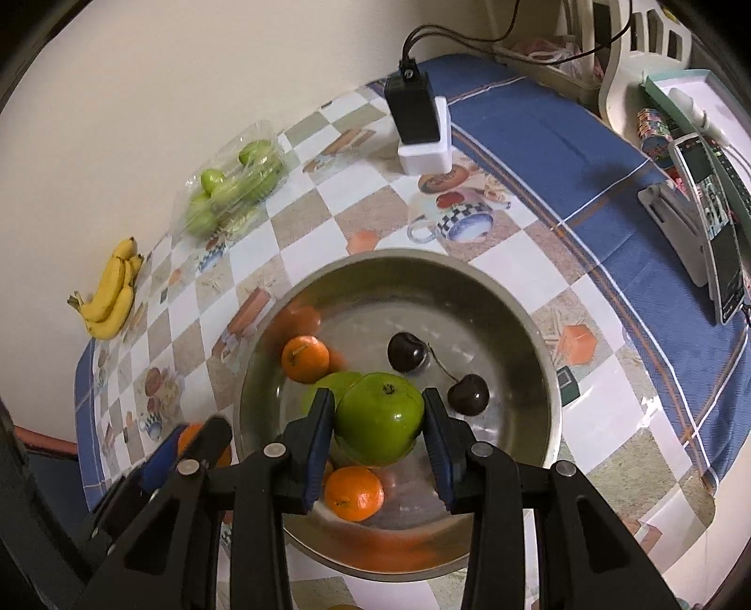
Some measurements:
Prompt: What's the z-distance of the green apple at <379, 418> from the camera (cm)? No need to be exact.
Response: 10

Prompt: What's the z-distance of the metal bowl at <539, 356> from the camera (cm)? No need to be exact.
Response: 15

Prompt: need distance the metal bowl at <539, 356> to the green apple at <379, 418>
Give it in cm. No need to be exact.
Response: 11

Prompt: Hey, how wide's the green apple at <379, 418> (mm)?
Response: 32

